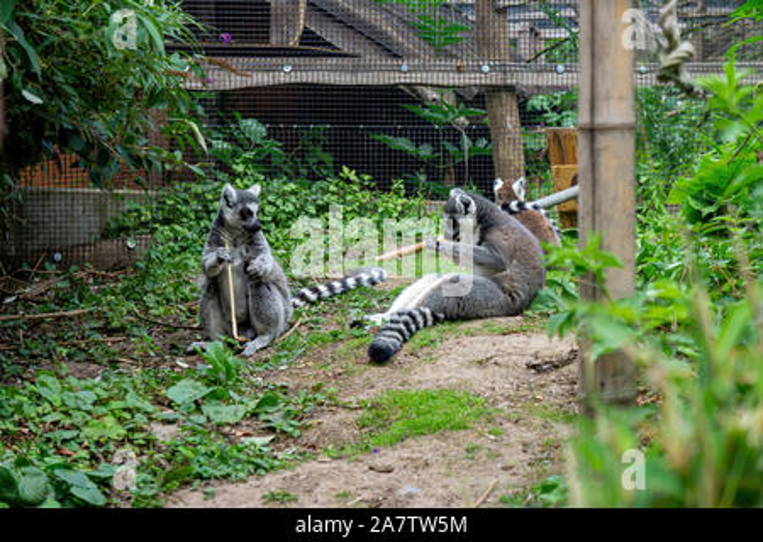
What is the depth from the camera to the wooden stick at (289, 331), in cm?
603.5
